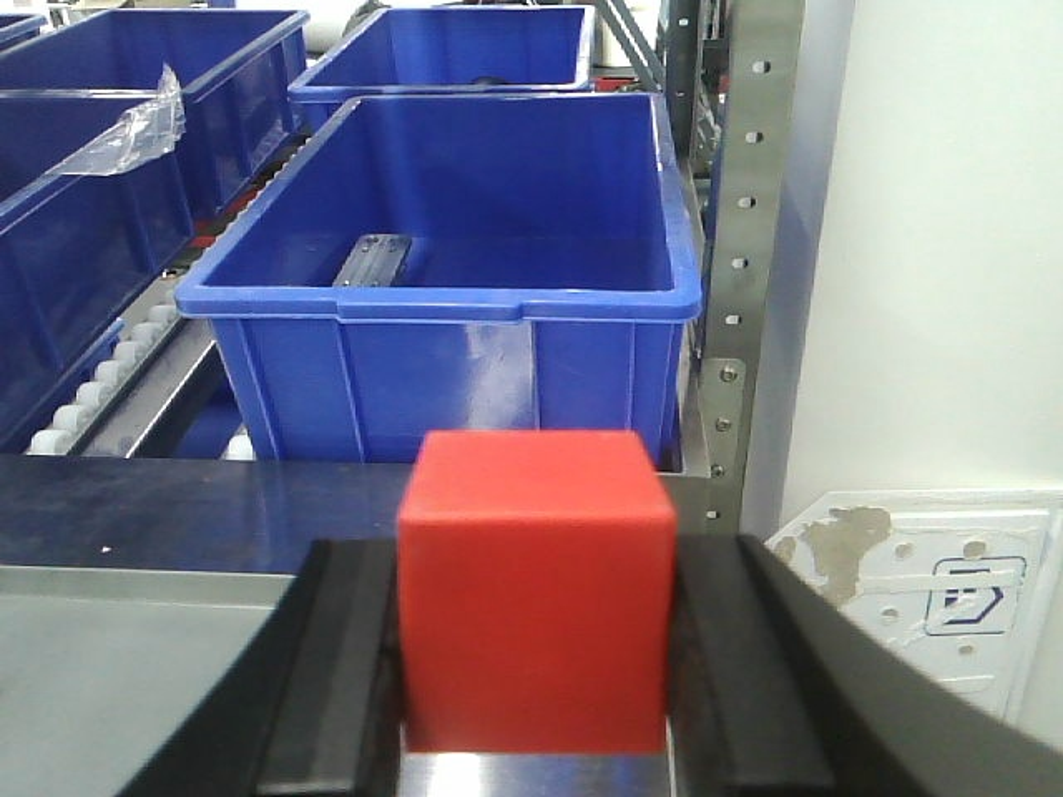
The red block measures 32 mm across.
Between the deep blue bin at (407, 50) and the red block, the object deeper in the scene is the deep blue bin.
